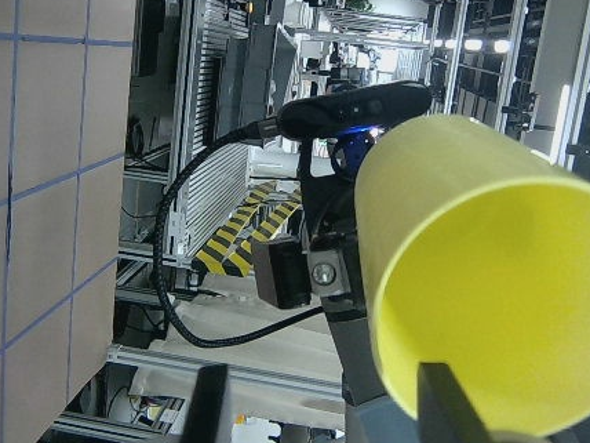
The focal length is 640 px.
- remaining stroke from the jaw tips to the bright yellow IKEA cup seen at x=512, y=273: 6 centimeters.
- lateral and vertical gripper move to the bright yellow IKEA cup seen at x=512, y=273: 7 centimeters to the right and 2 centimeters up.
